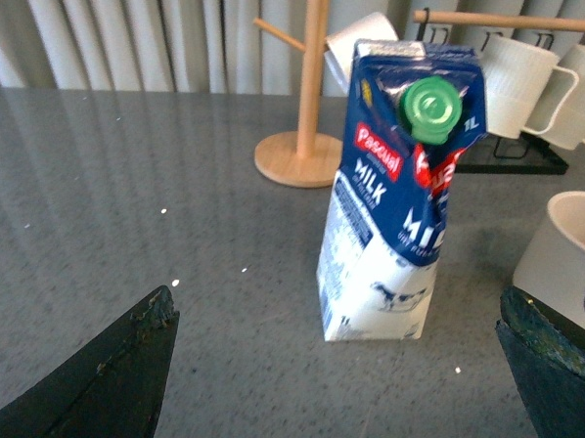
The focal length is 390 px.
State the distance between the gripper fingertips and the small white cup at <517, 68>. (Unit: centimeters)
The fingertips are 42.8 centimeters from the small white cup at <517, 68>.
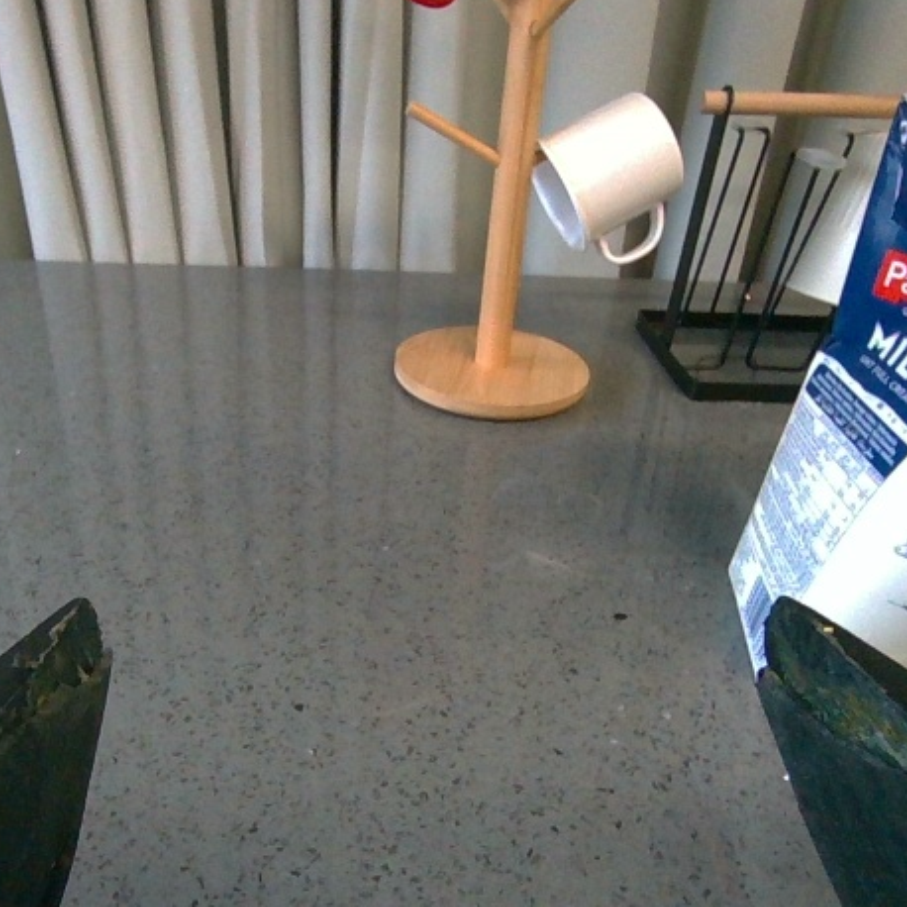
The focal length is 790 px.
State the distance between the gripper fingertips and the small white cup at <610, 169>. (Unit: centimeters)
The fingertips are 40.5 centimeters from the small white cup at <610, 169>.
